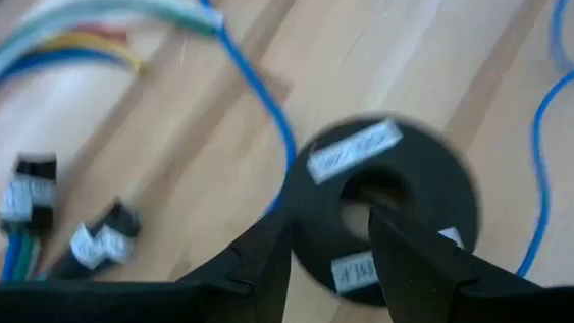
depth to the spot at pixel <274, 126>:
168 millimeters.
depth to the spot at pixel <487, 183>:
141 millimeters.
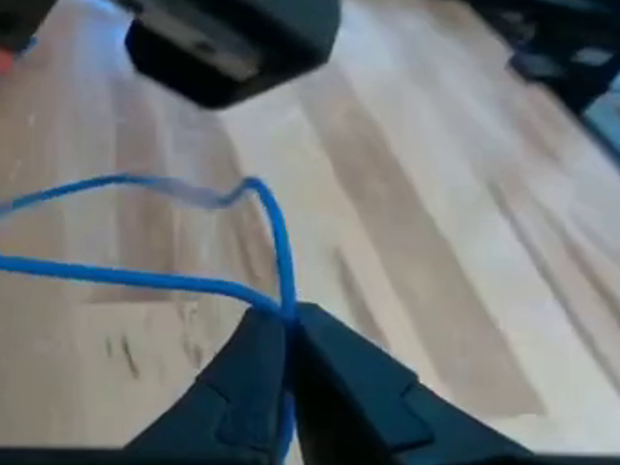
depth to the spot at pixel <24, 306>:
172 millimeters.
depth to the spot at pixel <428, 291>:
255 millimeters.
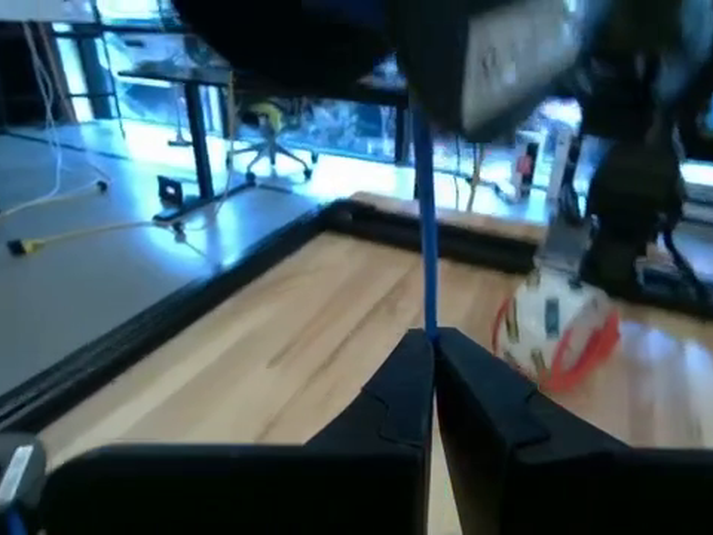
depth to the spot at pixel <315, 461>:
35 millimeters.
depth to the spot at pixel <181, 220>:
2786 millimeters.
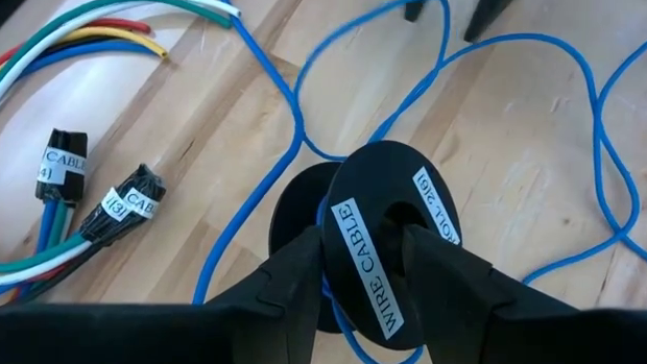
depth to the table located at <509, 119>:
167 millimeters.
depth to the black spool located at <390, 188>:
110 millimeters.
